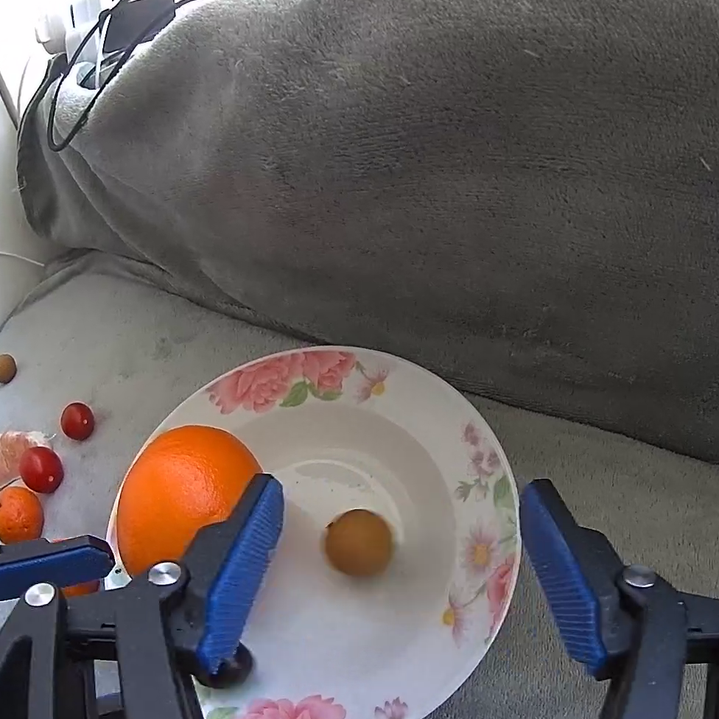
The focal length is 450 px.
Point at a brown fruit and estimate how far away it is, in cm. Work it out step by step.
Position in the image: (359, 546)
Opposite edges: (324, 542), (393, 542)
Size in the image = 393 - 324 = 69 px
True size ≈ 2.6 cm
Depth = focal length × true size / size in the image = 450 × 2.6 / 69 = 17.0 cm
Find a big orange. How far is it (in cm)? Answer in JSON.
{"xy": [188, 480], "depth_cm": 14.4}
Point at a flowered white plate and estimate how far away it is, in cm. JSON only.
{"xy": [356, 659], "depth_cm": 14.1}
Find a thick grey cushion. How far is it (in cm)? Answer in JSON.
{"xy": [679, 513], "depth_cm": 16.3}
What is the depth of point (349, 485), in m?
0.197
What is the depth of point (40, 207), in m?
0.335
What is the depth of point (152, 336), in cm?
29.8
